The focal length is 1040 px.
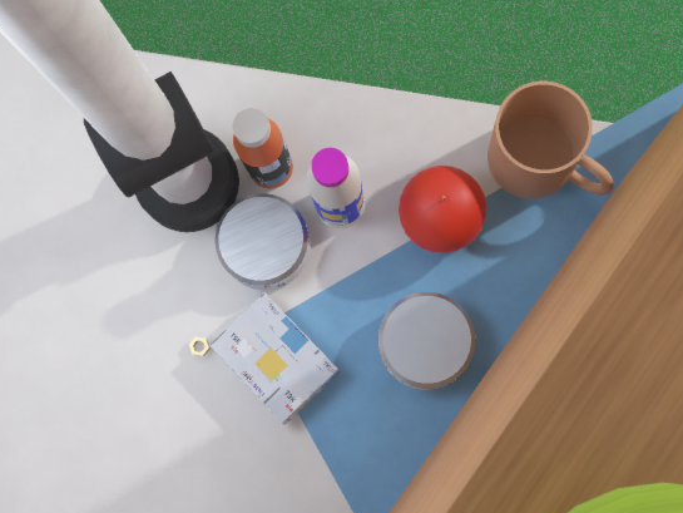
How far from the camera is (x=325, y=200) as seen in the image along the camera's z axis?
0.869 meters

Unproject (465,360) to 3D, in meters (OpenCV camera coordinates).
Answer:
(0.108, 0.090, 0.902)

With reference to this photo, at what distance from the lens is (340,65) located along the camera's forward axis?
64.49 inches

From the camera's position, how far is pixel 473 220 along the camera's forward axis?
898 millimetres

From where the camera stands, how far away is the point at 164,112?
0.765 meters

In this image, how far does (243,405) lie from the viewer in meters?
0.944

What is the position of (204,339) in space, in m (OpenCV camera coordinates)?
(-0.125, 0.076, 0.949)

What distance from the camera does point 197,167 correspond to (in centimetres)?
89.2

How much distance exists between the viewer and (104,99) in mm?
672

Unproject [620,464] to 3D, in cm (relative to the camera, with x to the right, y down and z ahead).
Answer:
(7.1, 5.3, 26.4)

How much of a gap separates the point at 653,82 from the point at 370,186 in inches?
31.45

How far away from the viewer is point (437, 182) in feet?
2.943

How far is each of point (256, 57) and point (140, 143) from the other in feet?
2.996

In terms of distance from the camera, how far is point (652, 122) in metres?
0.966

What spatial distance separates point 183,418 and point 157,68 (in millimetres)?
338
